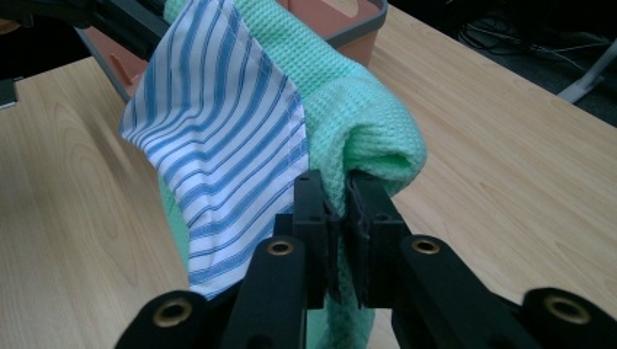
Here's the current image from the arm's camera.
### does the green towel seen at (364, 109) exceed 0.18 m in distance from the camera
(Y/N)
N.

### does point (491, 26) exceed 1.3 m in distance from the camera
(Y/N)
Y.

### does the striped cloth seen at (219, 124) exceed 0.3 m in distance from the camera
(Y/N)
N.

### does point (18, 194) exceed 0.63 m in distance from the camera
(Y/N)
N.

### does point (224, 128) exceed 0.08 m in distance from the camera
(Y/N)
Y.

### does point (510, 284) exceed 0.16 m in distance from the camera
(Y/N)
Y.

